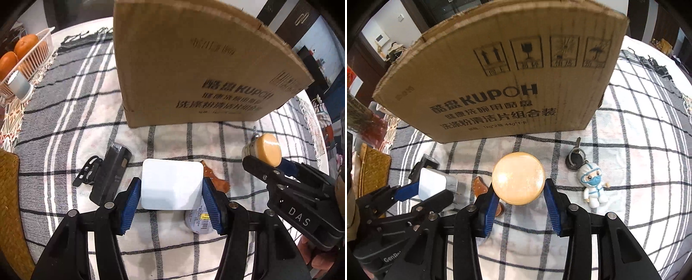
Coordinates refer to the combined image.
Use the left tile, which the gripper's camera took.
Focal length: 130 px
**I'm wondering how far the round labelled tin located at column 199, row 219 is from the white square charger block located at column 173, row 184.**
Approximately 6.7 cm

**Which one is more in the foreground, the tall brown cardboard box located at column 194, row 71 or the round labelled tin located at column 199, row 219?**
The tall brown cardboard box

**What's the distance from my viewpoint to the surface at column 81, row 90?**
Approximately 16.9 cm

